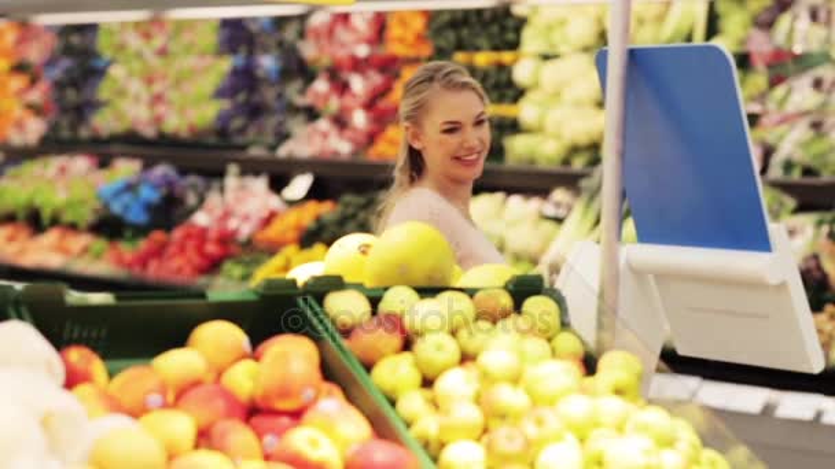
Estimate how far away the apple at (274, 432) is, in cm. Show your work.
Endpoints: (298, 418), (265, 456)
True size ≈ 7.3 cm
Size in the image = sqrt((298 - 265)^2 + (456 - 418)^2) = 50 px
Focal length ≈ 1190 px
Distance = focal length * true size / size in the image = 1190 * 7.3 / 50 = 173.7 cm
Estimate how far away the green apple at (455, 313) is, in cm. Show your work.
Endpoints: (448, 290), (464, 326)
True size ≈ 6.9 cm
Size in the image = sqrt((464 - 448)^2 + (326 - 290)^2) = 39 px
Distance = focal length * true size / size in the image = 1190 * 6.9 / 39 = 210.5 cm
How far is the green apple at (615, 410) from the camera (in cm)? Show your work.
Endpoints: (595, 409), (635, 409)
True size ≈ 5.9 cm
Size in the image = 635 - 595 = 40 px
Distance = focal length * true size / size in the image = 1190 * 5.9 / 40 = 175.5 cm
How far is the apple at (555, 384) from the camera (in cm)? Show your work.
Endpoints: (521, 381), (580, 381)
True size ≈ 9.1 cm
Size in the image = 580 - 521 = 59 px
Distance = focal length * true size / size in the image = 1190 * 9.1 / 59 = 183.5 cm
